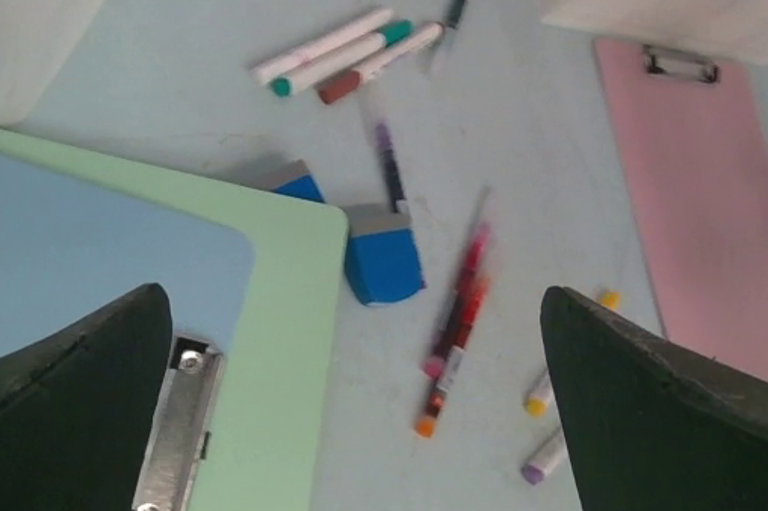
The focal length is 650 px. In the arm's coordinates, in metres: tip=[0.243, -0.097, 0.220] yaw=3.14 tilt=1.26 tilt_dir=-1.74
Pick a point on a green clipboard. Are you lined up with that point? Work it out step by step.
Green clipboard: at (250, 505)
Where the gripper would land if it went straight down: (169, 386)
Gap right in the image: about 0.044 m
Gap up in the image: about -0.058 m
Image right, in the arm's axes = (cos(yaw), sin(yaw)) = (cos(3.14), sin(3.14)) = (-1.000, 0.002)
Image up, in the arm's axes = (-sin(yaw), cos(yaw)) = (-0.002, -1.000)
Move = gap right * image right + gap up * image up = 0.044 * (-1.000, 0.002) + (-0.058) * (-0.002, -1.000) = (-0.044, 0.058) m
Target = tip + move = (0.243, -0.097) + (-0.044, 0.058) = (0.199, -0.039) m
Distance to move = sqrt((-0.044)^2 + 0.058^2) = 0.073 m
Lined up (within 0.02 m)? 0.073 >= 0.02, so no
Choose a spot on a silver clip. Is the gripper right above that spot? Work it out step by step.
Silver clip: at (179, 442)
Where the gripper would land if it went straight down: (169, 386)
Gap right in the image: about 0.004 m
Gap up in the image: about -0.027 m
Image right, in the arm's axes = (cos(yaw), sin(yaw)) = (cos(3.14), sin(3.14)) = (-1.000, 0.002)
Image up, in the arm's axes = (-sin(yaw), cos(yaw)) = (-0.002, -1.000)
Move = gap right * image right + gap up * image up = 0.004 * (-1.000, 0.002) + (-0.027) * (-0.002, -1.000) = (-0.004, 0.027) m
Target = tip + move = (0.243, -0.097) + (-0.004, 0.027) = (0.239, -0.070) m
Distance to move = sqrt((-0.004)^2 + 0.027^2) = 0.027 m
Lined up (within 0.02 m)? 0.027 >= 0.02, so no
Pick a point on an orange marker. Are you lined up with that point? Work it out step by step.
Orange marker: at (442, 387)
Where the gripper would land if it went straight down: (169, 386)
Gap right in the image: about 0.161 m
Gap up in the image: about 0.004 m
Image right, in the arm's axes = (cos(yaw), sin(yaw)) = (cos(3.14), sin(3.14)) = (-1.000, 0.002)
Image up, in the arm's axes = (-sin(yaw), cos(yaw)) = (-0.002, -1.000)
Move = gap right * image right + gap up * image up = 0.161 * (-1.000, 0.002) + 0.004 * (-0.002, -1.000) = (-0.161, -0.004) m
Target = tip + move = (0.243, -0.097) + (-0.161, -0.004) = (0.082, -0.101) m
Distance to move = sqrt((-0.161)^2 + (-0.004)^2) = 0.161 m
Lined up (within 0.02 m)? 0.161 >= 0.02, so no
